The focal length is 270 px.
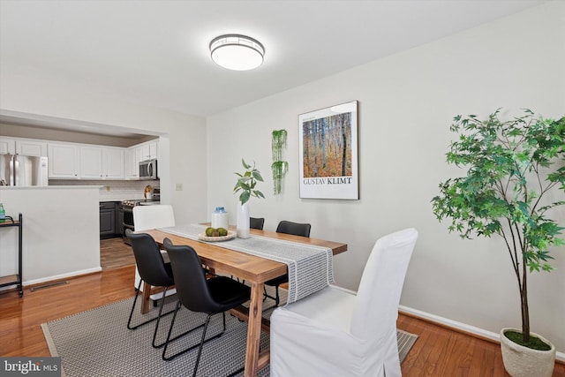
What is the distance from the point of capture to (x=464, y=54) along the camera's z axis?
221 centimetres

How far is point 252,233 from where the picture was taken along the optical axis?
2.54 meters

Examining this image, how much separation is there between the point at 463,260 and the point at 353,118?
1646mm

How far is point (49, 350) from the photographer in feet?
6.51

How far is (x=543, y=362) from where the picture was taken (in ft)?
5.12

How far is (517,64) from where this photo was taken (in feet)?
6.48

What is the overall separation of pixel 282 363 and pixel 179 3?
7.93ft

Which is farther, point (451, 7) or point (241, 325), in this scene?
point (241, 325)

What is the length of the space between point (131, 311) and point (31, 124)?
4.92 metres

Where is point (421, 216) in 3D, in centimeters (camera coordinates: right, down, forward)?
(124, 25, 242)

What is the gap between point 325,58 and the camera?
268 centimetres

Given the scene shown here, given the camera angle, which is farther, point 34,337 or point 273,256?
point 34,337

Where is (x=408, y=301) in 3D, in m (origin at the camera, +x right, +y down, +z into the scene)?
(1.19, 1.07, 2.56)

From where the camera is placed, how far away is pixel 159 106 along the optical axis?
4.13 m

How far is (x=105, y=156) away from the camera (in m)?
6.12

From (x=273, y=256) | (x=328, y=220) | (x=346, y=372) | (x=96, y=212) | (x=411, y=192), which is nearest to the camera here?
(x=346, y=372)

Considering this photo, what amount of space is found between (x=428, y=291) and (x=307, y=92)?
2.49 meters

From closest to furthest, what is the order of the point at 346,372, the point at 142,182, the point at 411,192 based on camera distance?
the point at 346,372 → the point at 411,192 → the point at 142,182

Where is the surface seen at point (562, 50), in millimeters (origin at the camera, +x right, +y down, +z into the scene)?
(1868, -918, 1809)

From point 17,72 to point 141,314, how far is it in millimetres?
2873

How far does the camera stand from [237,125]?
168 inches

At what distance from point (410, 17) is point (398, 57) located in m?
0.56
